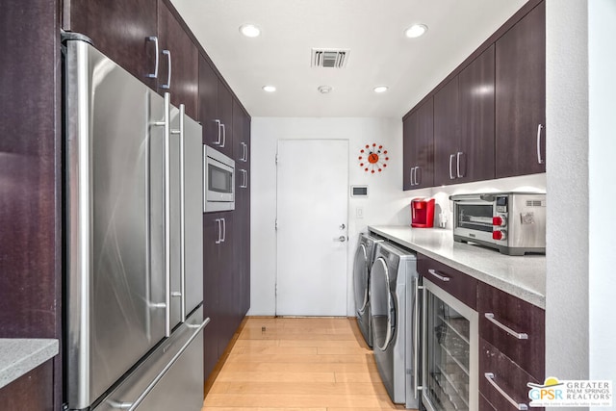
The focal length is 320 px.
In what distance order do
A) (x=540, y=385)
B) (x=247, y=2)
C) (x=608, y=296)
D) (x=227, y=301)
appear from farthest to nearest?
(x=227, y=301), (x=247, y=2), (x=540, y=385), (x=608, y=296)

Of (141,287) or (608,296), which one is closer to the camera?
(608,296)

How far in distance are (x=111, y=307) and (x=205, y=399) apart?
145 centimetres

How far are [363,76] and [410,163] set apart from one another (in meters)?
1.22

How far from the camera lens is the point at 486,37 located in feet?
5.96

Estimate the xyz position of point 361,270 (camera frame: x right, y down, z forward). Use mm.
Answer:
(521, 638, 3086)

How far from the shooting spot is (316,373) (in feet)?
7.72

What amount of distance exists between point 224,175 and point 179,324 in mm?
1260

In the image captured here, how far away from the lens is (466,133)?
2.11 metres

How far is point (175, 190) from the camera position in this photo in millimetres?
1358

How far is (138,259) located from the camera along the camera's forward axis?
108 cm

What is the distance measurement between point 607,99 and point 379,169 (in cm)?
292

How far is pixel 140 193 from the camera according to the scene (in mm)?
1090

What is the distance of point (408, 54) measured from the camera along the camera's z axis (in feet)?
6.79

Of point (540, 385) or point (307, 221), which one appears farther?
point (307, 221)

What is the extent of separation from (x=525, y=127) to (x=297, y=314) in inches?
112

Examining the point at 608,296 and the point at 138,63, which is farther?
the point at 138,63

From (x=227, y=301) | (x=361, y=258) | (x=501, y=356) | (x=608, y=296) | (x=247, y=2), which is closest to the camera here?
(x=608, y=296)

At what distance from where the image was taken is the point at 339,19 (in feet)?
5.49

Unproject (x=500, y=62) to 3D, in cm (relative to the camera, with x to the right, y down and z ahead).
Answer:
(104, -78, 172)

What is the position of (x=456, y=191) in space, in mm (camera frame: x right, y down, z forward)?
(1376, -134, 2928)

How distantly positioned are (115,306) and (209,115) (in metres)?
1.46

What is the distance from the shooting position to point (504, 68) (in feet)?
5.49
